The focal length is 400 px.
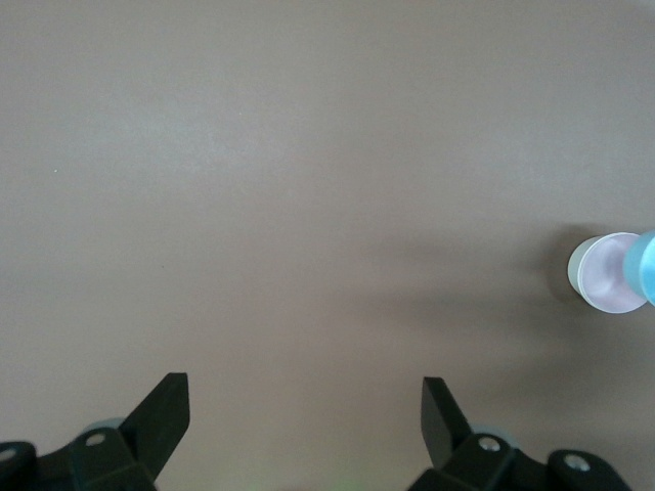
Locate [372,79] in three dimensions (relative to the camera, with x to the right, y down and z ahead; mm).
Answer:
(60, -247, 571)

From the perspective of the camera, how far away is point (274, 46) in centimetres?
56.2

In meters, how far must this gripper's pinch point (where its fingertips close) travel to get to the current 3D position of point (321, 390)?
0.50

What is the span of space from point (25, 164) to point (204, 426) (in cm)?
48.7

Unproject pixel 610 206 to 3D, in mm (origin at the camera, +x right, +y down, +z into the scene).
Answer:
(429, -67, 602)

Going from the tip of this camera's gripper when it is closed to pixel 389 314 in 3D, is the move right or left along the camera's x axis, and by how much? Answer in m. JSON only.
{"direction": "right", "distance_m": 0.102}

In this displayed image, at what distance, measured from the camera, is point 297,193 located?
595 mm

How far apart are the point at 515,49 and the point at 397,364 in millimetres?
503

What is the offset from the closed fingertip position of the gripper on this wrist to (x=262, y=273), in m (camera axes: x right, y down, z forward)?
(-0.095, -0.026, 0.447)

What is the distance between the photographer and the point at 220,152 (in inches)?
23.00

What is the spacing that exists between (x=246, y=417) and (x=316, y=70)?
21.70 inches

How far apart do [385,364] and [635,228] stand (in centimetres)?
44.1

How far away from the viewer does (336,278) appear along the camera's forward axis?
24.17 inches

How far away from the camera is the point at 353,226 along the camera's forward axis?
1.978ft

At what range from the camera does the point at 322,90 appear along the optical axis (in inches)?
22.55

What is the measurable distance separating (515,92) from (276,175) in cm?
37.1

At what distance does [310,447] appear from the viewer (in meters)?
0.65

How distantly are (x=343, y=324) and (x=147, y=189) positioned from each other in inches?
14.21

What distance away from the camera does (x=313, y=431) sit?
0.65 metres

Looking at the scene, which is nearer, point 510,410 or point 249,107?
point 249,107

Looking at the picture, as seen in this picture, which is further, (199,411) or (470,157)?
(199,411)

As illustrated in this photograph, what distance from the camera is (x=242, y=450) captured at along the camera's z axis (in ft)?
2.14

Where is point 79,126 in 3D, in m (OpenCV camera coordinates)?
(-0.368, -0.181, 0.575)

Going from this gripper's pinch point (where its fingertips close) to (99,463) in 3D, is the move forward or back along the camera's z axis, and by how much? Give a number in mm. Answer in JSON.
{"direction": "back", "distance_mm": 66}
